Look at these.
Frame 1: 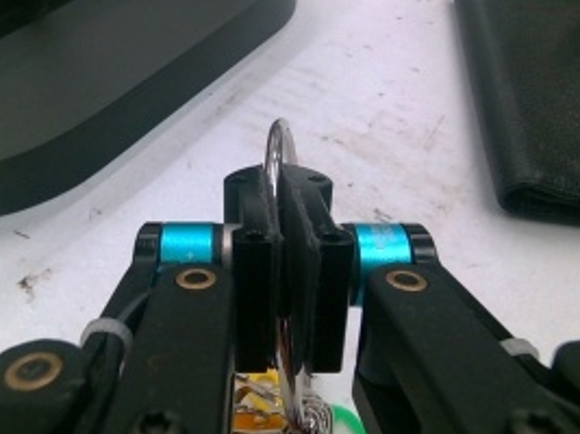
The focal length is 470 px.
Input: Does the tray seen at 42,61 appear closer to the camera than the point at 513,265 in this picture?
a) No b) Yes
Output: a) No
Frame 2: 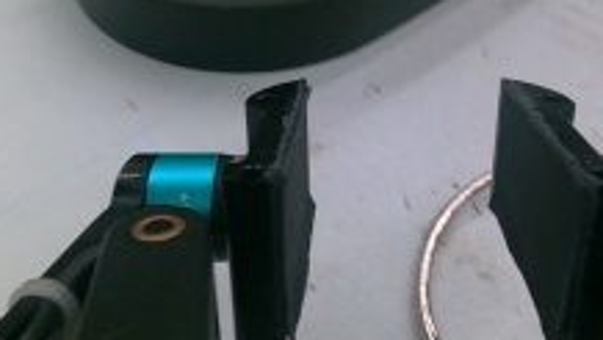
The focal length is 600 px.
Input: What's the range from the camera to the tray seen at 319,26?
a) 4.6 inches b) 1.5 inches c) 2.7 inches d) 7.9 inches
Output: d) 7.9 inches
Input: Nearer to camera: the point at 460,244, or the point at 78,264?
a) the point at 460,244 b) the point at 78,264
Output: b) the point at 78,264
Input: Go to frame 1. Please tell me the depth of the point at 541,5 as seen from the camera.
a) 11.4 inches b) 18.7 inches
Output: a) 11.4 inches
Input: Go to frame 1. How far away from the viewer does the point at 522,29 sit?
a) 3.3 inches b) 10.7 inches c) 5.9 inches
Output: b) 10.7 inches
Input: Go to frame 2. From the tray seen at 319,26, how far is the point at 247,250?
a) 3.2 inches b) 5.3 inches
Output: b) 5.3 inches
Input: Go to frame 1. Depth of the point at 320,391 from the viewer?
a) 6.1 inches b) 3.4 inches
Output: a) 6.1 inches
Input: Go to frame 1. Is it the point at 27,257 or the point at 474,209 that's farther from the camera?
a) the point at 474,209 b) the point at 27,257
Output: a) the point at 474,209
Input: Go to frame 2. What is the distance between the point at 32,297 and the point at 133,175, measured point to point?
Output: 0.8 inches
